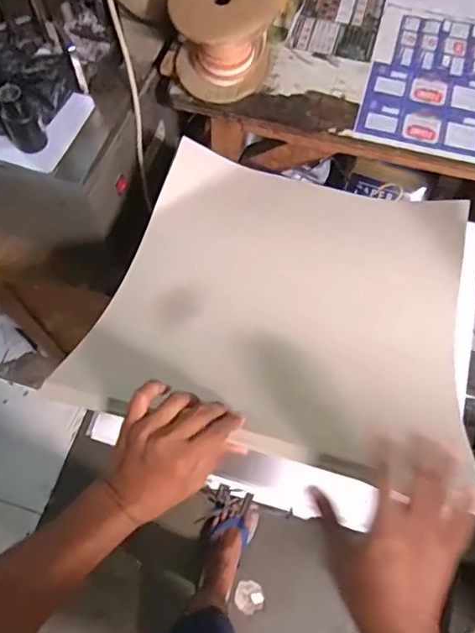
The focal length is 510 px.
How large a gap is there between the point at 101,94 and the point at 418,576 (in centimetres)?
74.3

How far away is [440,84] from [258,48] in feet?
0.965

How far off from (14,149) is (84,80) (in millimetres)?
152

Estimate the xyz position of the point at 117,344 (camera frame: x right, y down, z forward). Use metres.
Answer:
(-0.150, 0.035, 0.633)

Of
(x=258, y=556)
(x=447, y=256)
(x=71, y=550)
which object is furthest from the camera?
(x=258, y=556)

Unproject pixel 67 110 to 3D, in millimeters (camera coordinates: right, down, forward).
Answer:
(-249, -302, 736)

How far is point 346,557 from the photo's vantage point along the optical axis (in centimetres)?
43.6

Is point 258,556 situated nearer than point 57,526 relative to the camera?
No

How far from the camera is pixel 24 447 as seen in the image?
144.7cm

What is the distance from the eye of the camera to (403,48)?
2.708ft

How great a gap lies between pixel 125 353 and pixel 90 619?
3.250ft

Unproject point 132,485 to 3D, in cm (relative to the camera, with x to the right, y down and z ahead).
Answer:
(-9.3, 14.9, 45.3)

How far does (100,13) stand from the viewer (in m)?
0.807

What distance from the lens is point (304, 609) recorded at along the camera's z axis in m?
1.278

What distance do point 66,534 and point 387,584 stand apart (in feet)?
0.874

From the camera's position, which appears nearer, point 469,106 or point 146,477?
point 146,477

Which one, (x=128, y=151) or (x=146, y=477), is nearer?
(x=146, y=477)

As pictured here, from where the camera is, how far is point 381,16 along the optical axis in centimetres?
85.4

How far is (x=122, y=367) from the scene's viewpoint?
0.618 meters

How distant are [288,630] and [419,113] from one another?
119.5 cm

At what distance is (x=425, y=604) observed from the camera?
1.356ft

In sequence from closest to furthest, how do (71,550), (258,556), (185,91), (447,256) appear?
(71,550) → (447,256) → (185,91) → (258,556)

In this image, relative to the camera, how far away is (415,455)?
1.495 feet
